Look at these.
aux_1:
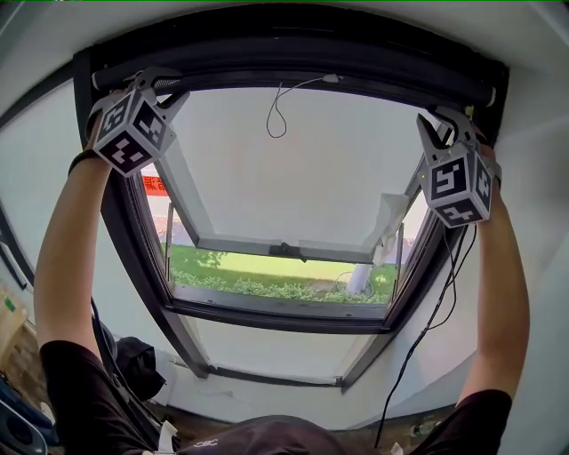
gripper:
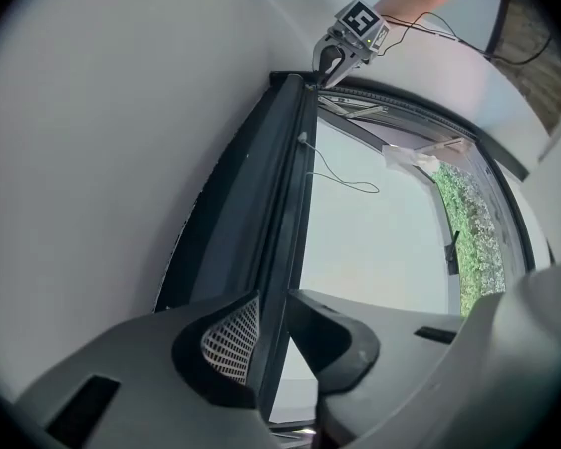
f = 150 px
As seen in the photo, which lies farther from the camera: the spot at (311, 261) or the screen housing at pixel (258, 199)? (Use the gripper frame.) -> Depth comparison of the spot at (311, 261) and the screen housing at pixel (258, 199): the farther is the spot at (311, 261).
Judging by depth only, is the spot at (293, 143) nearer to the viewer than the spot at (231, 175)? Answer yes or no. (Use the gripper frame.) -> No
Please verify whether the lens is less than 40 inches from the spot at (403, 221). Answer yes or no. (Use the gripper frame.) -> Yes
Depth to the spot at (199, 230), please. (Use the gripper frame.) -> The camera sees the spot at (199, 230) at a depth of 6.6 inches.
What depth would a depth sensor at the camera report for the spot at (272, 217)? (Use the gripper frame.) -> The distance between the camera and the spot at (272, 217) comes out to 6.7 inches.
